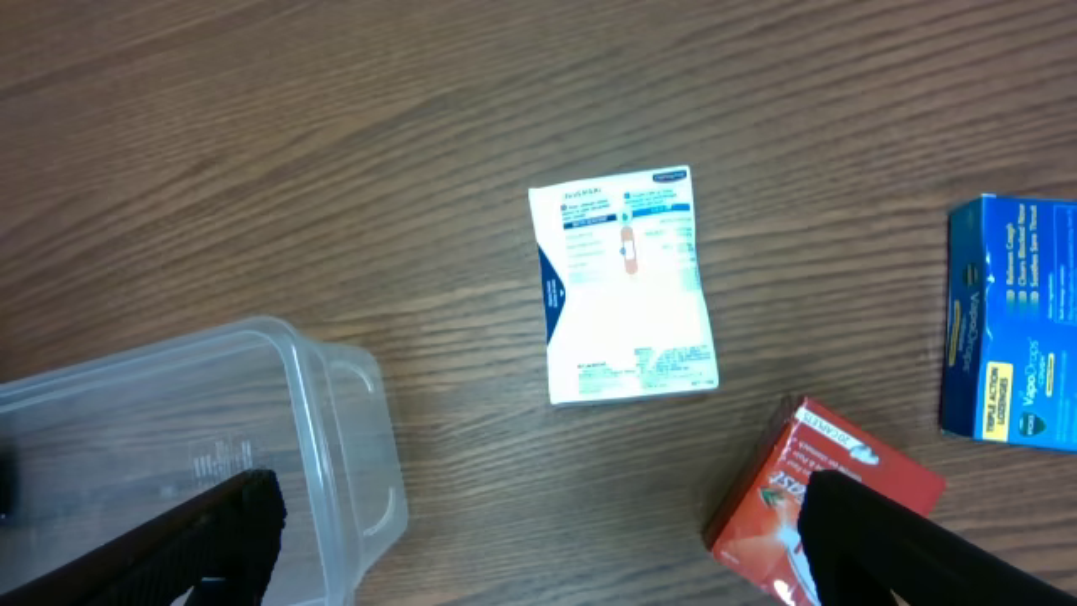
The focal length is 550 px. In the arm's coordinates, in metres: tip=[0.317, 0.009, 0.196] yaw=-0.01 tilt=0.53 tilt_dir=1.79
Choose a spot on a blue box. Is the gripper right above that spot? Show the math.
Blue box: at (1012, 325)
Going straight down, the gripper lands at: (581, 405)
Error right in the image: about 0.193 m
Error up in the image: about 0.038 m
Image right, in the arm's axes = (cos(yaw), sin(yaw)) = (cos(-0.01), sin(-0.01)) = (1.000, -0.010)
Image up, in the arm's axes = (-sin(yaw), cos(yaw)) = (0.010, 1.000)
Move = error right * image right + error up * image up = 0.193 * (1.000, -0.010) + 0.038 * (0.010, 1.000) = (0.193, 0.036) m
New position = tip + move = (0.317, 0.009) + (0.193, 0.036) = (0.510, 0.045) m
Length of the move = sqrt(0.193^2 + 0.036^2) = 0.196 m
Lined up (within 0.02 m)? 0.196 >= 0.02, so no
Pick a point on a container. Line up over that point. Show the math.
Container: at (137, 426)
Going straight down, the gripper lands at: (581, 405)
Error right in the image: about -0.282 m
Error up in the image: about -0.024 m
Image right, in the arm's axes = (cos(yaw), sin(yaw)) = (cos(-0.01), sin(-0.01)) = (1.000, -0.010)
Image up, in the arm's axes = (-sin(yaw), cos(yaw)) = (0.010, 1.000)
Move = error right * image right + error up * image up = -0.282 * (1.000, -0.010) + (-0.024) * (0.010, 1.000) = (-0.282, -0.021) m
New position = tip + move = (0.317, 0.009) + (-0.282, -0.021) = (0.035, -0.012) m
Length of the move = sqrt((-0.282)^2 + (-0.021)^2) = 0.283 m
Lined up before moving (within 0.02 m)? 0.283 >= 0.02, so no
